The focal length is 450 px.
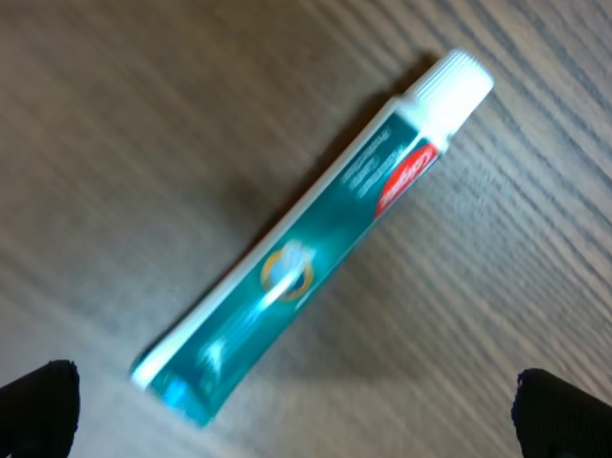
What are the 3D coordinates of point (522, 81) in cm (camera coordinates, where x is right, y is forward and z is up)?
(6.7, 13.7, 4.6)

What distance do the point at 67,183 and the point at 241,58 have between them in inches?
2.79

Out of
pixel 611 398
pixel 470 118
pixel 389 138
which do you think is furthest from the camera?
pixel 611 398

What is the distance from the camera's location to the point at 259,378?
0.527ft

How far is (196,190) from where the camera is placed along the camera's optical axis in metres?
0.146

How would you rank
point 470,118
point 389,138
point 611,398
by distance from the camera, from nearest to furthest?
point 389,138
point 470,118
point 611,398

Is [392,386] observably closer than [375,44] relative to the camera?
No

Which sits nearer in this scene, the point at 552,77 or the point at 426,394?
the point at 552,77

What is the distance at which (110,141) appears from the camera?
0.142 m

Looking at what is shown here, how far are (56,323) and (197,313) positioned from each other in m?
0.055

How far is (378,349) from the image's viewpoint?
0.157 metres

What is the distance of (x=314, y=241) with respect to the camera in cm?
12.8

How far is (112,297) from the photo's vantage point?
0.154 meters

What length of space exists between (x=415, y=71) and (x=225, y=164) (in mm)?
66

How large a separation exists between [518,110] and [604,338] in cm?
8.6

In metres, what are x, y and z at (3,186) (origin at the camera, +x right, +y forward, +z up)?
(-0.102, 0.146, 0.014)

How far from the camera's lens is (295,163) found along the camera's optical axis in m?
0.143

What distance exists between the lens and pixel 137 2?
0.133 m

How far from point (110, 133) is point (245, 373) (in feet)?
0.297

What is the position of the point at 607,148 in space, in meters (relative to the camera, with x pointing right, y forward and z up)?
(0.095, 0.141, 0.026)

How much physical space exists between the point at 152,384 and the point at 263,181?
0.265ft

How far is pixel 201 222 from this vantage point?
0.486ft
